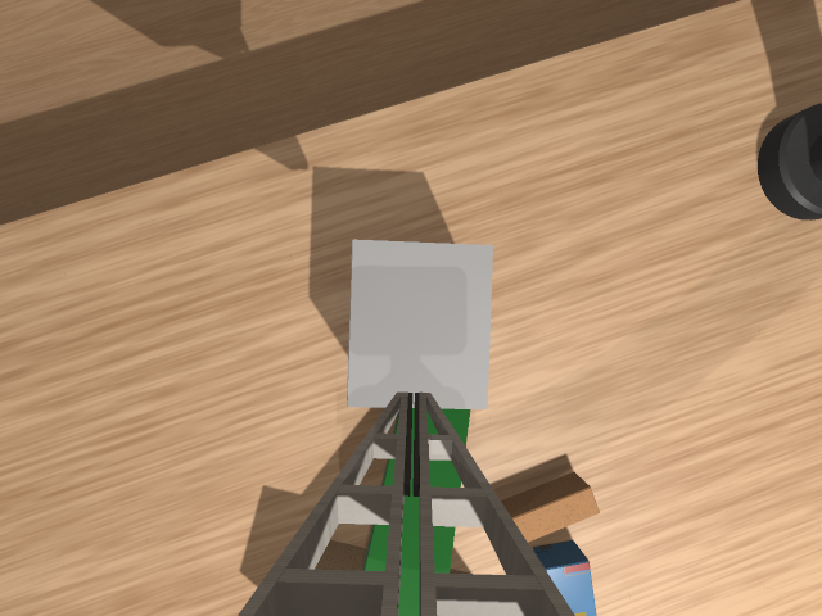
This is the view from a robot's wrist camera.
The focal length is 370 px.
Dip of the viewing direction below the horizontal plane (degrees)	87°
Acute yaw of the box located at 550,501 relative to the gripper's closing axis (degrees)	21°
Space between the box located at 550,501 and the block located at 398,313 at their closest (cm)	10.5 cm
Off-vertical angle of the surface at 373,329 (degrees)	90°
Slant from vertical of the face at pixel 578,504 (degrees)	90°
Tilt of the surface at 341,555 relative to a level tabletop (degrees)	90°
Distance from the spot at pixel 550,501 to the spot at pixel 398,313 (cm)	19.4 cm
